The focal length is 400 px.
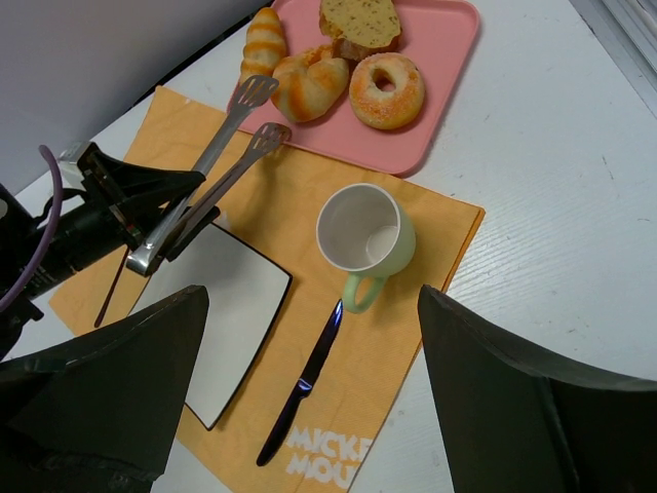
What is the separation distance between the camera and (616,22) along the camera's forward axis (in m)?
0.394

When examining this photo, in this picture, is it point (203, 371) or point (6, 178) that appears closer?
point (203, 371)

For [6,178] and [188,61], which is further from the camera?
[6,178]

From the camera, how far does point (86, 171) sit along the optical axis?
0.424 meters

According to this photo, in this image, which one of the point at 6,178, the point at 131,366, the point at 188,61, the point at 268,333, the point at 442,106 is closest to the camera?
the point at 131,366

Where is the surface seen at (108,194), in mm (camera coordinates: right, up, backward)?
(-217, 57, -393)

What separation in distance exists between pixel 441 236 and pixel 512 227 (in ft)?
0.228

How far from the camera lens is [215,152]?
1.451ft

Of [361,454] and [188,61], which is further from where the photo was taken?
[188,61]

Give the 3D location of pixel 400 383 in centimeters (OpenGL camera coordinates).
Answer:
(7.4, -13.6, -41.5)

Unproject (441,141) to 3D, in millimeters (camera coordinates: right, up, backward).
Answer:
(127, 125, -450)

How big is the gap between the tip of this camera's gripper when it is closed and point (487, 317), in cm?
29.9

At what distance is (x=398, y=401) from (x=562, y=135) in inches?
12.43

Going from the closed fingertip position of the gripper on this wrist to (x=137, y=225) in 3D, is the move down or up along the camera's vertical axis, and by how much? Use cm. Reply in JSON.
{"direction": "up", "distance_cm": 4.3}

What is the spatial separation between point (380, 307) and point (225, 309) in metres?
0.205

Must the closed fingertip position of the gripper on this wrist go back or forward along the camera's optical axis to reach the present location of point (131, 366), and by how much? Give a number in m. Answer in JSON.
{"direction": "back", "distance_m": 0.056}

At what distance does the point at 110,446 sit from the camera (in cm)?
8.4

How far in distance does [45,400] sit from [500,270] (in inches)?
15.66

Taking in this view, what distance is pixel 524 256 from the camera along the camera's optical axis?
392 millimetres

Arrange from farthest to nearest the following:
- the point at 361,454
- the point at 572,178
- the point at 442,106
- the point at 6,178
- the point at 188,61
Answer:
the point at 6,178 > the point at 188,61 > the point at 442,106 > the point at 361,454 > the point at 572,178

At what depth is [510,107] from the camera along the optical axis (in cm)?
42.5

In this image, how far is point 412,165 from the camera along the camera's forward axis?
0.447m

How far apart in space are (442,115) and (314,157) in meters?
0.162

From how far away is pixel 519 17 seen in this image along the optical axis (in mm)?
438

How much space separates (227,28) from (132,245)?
1.434 feet

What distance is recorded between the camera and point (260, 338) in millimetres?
485

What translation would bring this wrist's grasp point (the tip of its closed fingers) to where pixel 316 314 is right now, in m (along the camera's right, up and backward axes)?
(-0.008, -0.056, -0.321)
